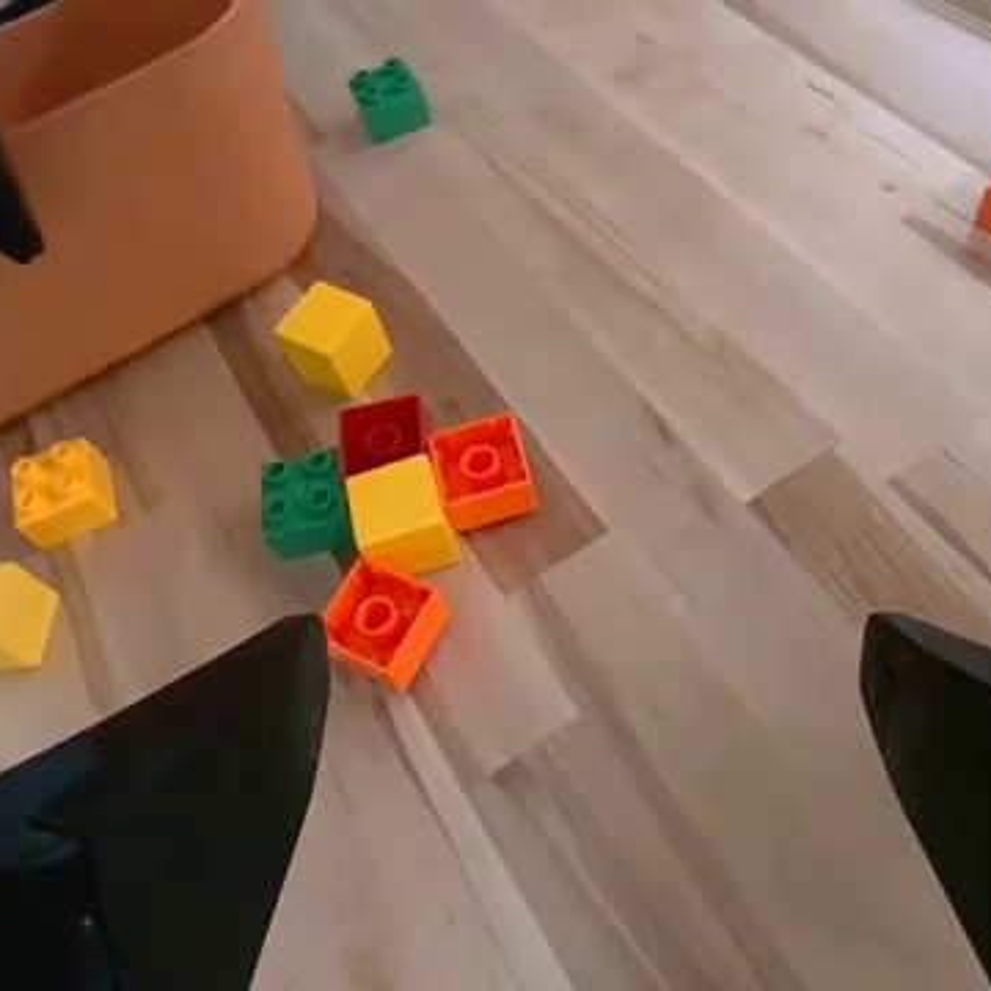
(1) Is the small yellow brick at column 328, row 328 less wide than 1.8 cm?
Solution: no
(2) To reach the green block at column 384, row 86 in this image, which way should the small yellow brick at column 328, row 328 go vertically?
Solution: up
